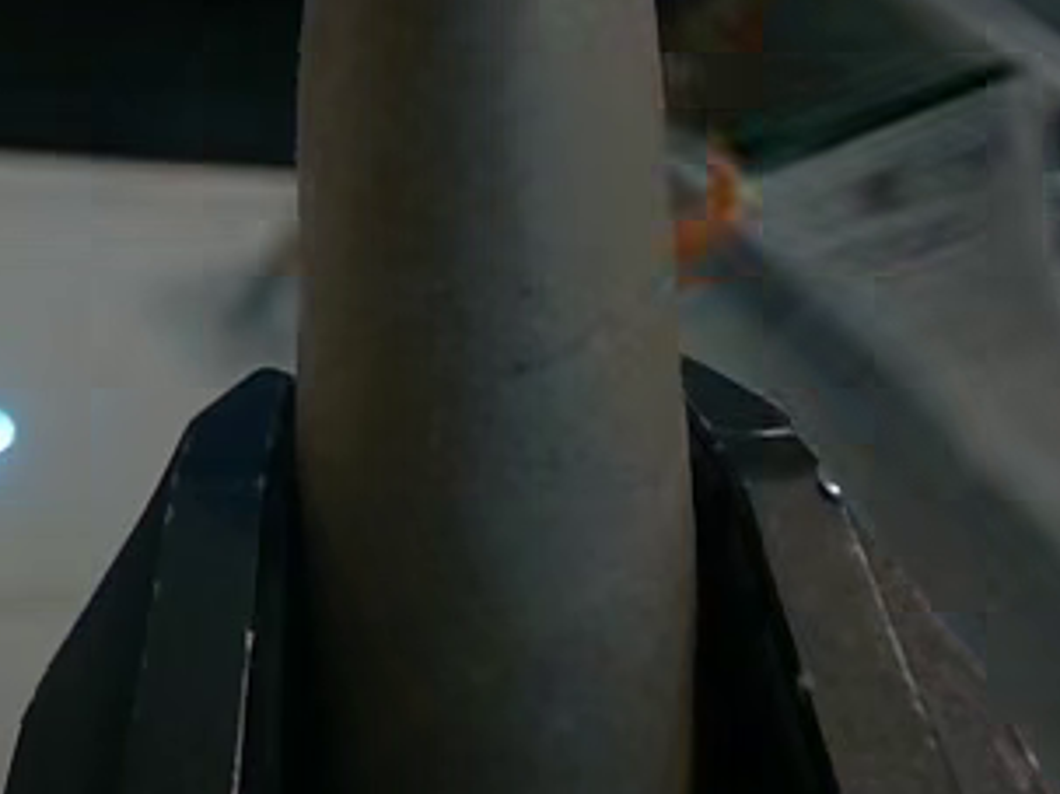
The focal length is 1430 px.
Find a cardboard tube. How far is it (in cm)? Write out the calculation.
Pixel: (491, 358)
Edge pixels: (298, 419), (679, 412)
Size in the image = √((679 − 298)² + (419 − 412)²) = 381 px
Actual size ≈ 2.1 cm
Distance = focal length × actual size ÷ size in the image = 1430 × 2.1 ÷ 381 = 7.9 cm
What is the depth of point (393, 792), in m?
0.07
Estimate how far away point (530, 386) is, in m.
0.07
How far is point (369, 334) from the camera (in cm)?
7.9
